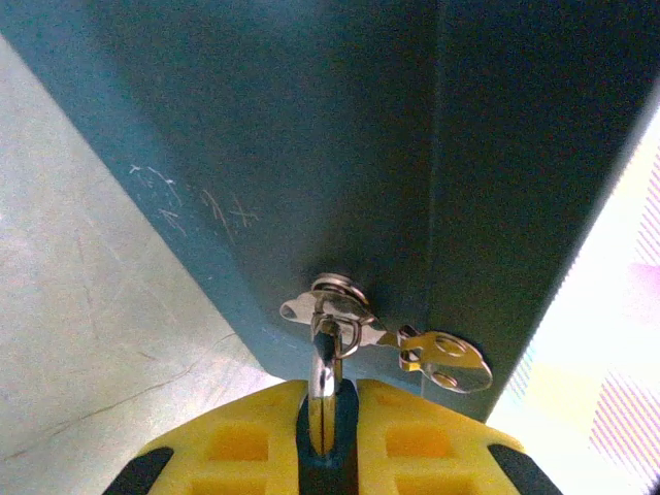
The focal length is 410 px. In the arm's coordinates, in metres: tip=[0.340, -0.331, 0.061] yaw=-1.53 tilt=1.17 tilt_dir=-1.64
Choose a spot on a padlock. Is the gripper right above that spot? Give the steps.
Padlock: at (325, 376)
Going straight down, the gripper lands at: (186, 352)
Offset right in the picture ≈ -0.013 m, after correcting for the viewing angle (in raw pixels, the point is right of the landing spot)
Offset up in the picture ≈ 0.026 m, after correcting for the viewing angle (in raw pixels, the point is below the landing spot)
Picture right, in the arm's axes = (cos(yaw), sin(yaw)) = (cos(-1.53), sin(-1.53)) = (0.041, -0.999)
Picture up, in the arm's axes = (-sin(yaw), cos(yaw)) = (0.999, 0.041)
Move = offset right × picture right + offset up × picture up = -0.013 × (0.041, -0.999) + 0.026 × (0.999, 0.041) = (0.025, 0.014) m
Goal = tip + move = (0.340, -0.331) + (0.025, 0.014) = (0.365, -0.317) m
Distance to move = √(0.025² + 0.014²) = 0.029 m
Lined up (within 0.02 m)? 0.029 ≥ 0.02, so no
